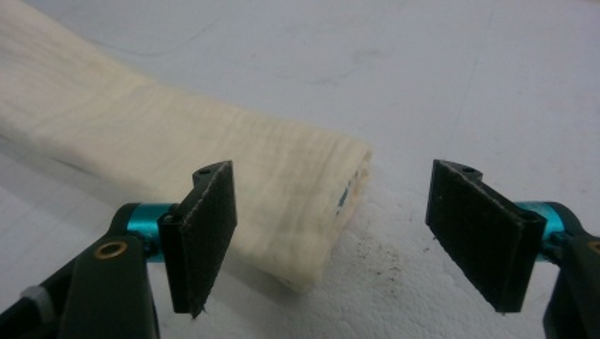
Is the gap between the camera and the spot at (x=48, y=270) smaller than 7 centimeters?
no
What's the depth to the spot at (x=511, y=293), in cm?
That's 6.7 centimeters.
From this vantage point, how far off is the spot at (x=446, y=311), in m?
About 0.118 meters from the camera.
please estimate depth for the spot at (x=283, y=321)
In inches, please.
Roughly 4.6 inches from the viewpoint.
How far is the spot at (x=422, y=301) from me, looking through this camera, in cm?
Roughly 12.0 centimeters.
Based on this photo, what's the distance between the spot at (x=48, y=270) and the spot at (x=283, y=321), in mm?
Somewhere around 105 millimeters.
